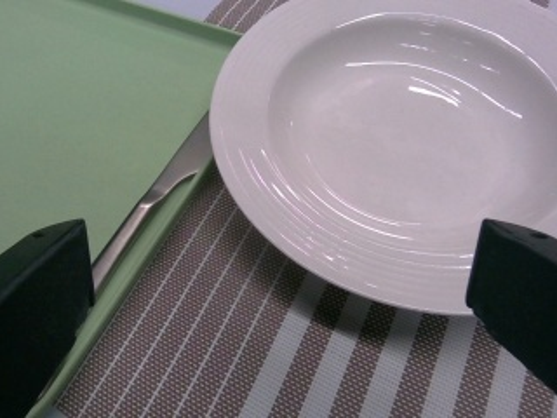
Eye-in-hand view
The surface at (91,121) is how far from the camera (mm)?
That's 241 mm.

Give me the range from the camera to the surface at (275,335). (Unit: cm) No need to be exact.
Around 18 cm.

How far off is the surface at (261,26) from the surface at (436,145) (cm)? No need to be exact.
About 12 cm apart.

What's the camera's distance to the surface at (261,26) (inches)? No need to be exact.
I'd estimate 9 in.

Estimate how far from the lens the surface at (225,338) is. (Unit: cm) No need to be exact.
About 18 cm from the camera.

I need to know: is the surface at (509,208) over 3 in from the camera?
yes

